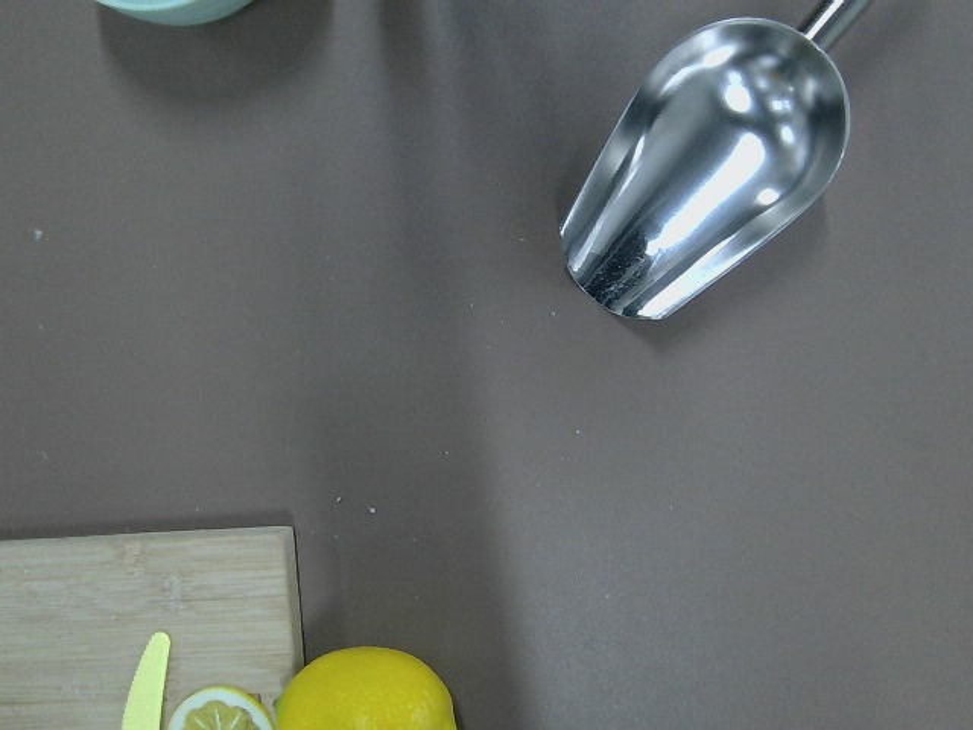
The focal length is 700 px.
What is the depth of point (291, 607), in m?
0.373
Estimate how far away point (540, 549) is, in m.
0.373
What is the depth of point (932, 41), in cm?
35.2
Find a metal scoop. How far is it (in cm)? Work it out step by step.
Location: (709, 168)
Endpoints: (641, 88), (810, 204)
Size in pixels = √((810 - 641)² + (204 - 88)²) = 205 px
Physical size ≈ 9.6 cm
Distance = focal length · physical size / size in pixels = 700 · 9.6 / 205 = 32.8 cm
